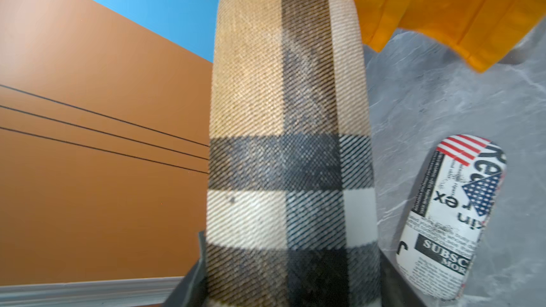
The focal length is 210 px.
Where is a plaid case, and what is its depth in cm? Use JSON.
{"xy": [293, 252], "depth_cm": 5.9}
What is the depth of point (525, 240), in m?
0.197
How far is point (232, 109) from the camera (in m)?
0.070
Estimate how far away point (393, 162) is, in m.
0.313
